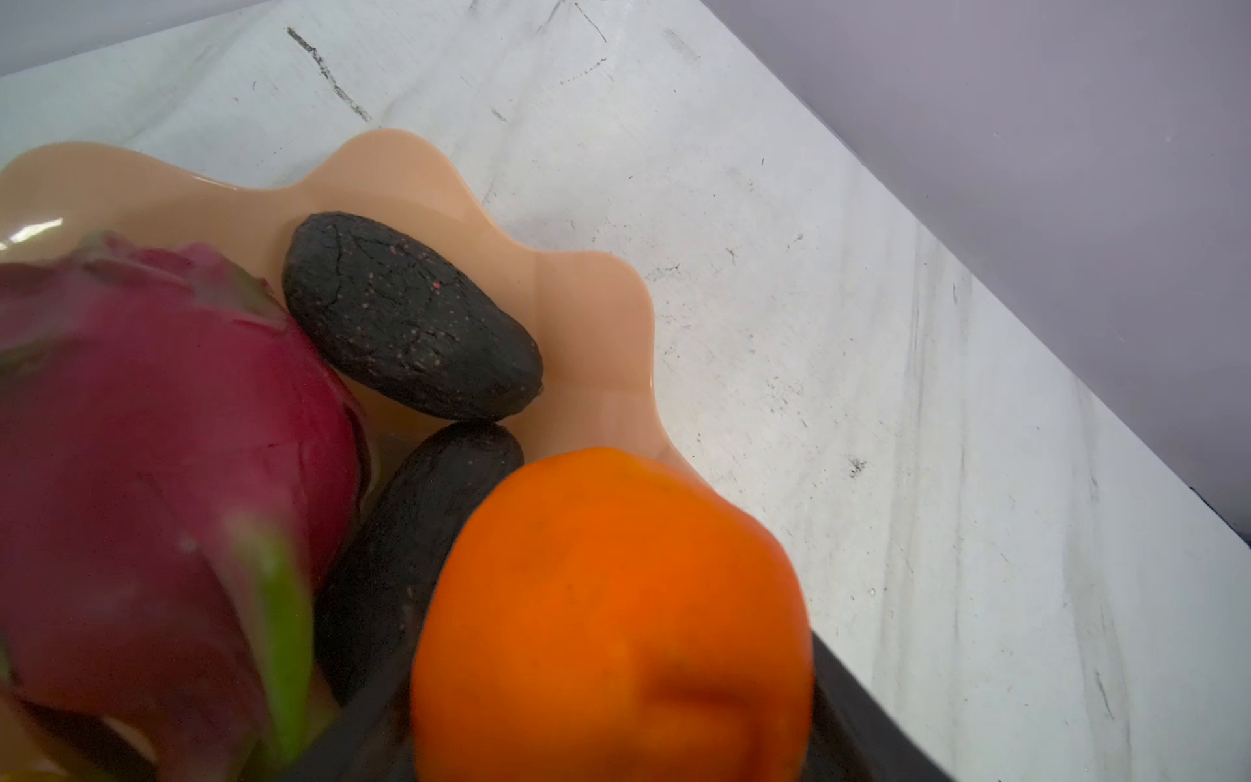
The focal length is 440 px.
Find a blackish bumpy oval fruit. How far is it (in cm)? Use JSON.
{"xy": [397, 318], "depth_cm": 13.9}
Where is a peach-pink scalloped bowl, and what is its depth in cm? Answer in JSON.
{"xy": [245, 223], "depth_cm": 14.8}
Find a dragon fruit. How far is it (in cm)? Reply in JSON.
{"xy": [184, 454], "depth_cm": 9.2}
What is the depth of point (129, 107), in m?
0.212
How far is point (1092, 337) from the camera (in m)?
0.325
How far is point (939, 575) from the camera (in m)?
0.235
